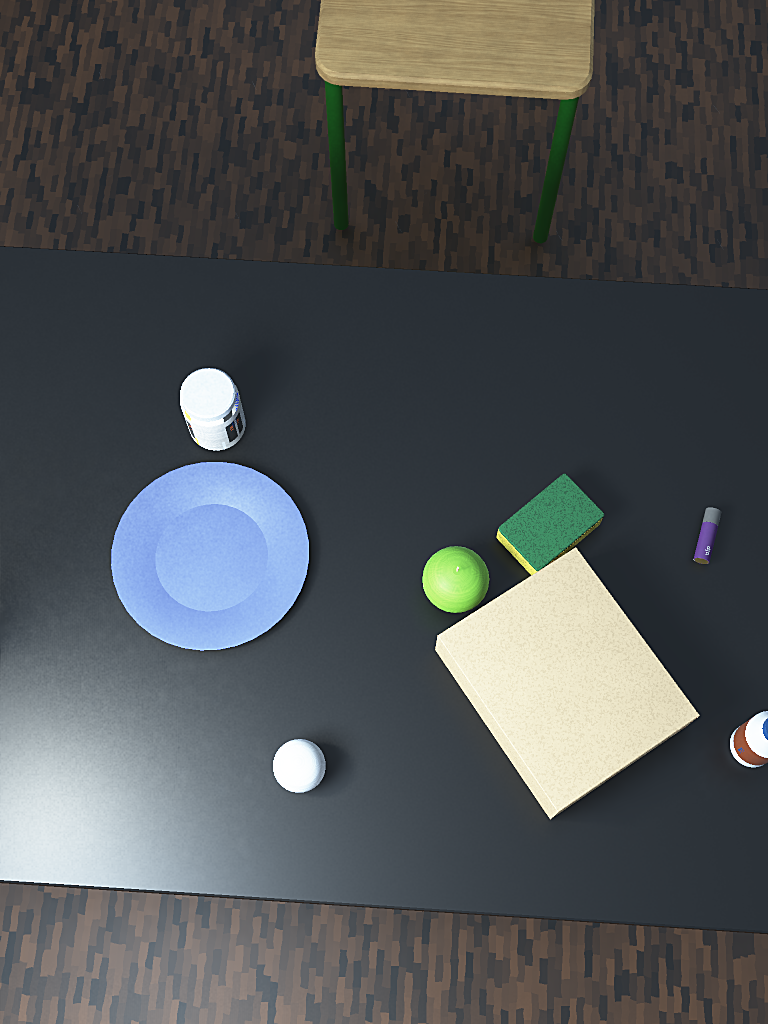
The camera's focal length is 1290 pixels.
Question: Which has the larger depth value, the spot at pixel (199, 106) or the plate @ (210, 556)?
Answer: the spot at pixel (199, 106)

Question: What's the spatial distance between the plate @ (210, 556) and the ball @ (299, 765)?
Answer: About 0.9 feet apart.

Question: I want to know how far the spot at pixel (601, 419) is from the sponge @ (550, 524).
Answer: My estimate is 0.5 feet.

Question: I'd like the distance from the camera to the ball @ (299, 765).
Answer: I'd say 4.5 feet.

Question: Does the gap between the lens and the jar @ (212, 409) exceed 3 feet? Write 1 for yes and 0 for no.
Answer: 1

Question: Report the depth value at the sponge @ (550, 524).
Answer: Its depth is about 4.9 feet.

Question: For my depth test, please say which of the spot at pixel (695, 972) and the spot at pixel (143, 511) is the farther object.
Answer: That would be the spot at pixel (695, 972).

